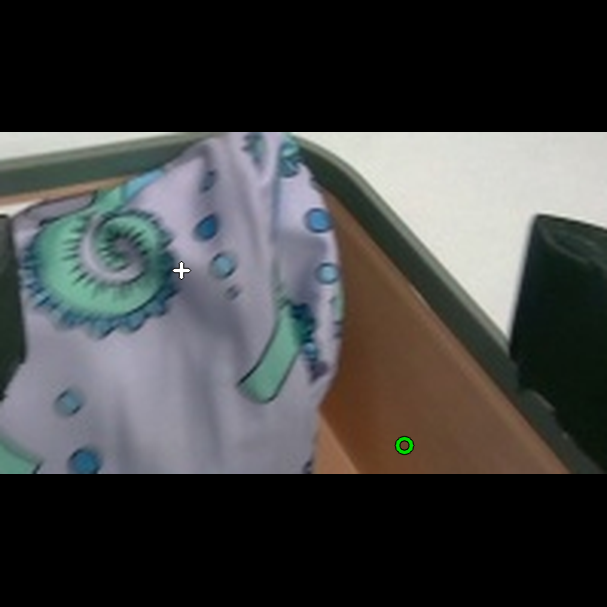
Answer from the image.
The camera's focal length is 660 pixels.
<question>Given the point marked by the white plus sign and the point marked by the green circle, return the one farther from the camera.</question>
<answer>The point marked by the green circle</answer>
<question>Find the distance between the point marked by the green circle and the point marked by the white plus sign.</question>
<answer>Roughly 103mm</answer>
